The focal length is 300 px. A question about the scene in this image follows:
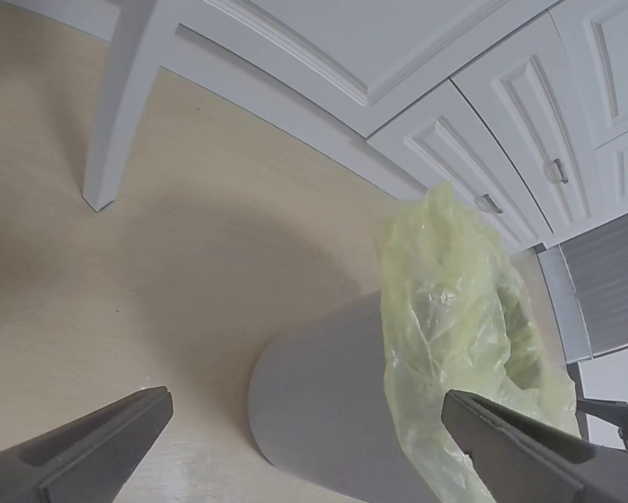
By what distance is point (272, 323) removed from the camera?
0.358 meters

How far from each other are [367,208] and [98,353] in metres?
0.516

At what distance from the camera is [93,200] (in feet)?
0.823

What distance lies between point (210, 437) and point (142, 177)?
0.291 metres

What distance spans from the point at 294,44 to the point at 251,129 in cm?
15.3

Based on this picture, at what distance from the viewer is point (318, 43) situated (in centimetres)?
36.3

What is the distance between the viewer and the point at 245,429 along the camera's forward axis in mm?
283

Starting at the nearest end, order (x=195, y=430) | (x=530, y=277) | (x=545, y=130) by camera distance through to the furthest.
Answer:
(x=195, y=430) → (x=545, y=130) → (x=530, y=277)

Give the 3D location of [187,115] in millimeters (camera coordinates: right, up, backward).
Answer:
(-181, 196, -386)

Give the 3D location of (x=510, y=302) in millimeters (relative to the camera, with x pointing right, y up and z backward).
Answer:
(192, -50, -261)

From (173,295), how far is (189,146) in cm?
20.4

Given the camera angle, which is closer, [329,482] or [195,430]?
[329,482]

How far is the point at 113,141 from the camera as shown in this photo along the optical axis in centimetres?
19.0

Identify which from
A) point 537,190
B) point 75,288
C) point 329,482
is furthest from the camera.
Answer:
point 537,190

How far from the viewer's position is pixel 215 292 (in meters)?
0.324

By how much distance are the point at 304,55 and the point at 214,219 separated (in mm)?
264

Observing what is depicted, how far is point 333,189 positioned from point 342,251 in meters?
0.125

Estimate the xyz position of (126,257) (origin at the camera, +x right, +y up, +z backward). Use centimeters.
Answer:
(-18.8, -0.6, -27.0)

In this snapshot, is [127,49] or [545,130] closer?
[127,49]

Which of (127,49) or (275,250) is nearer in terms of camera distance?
(127,49)

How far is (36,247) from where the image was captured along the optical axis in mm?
212

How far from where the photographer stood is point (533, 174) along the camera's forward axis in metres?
0.584

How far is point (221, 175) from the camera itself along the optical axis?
1.279 feet
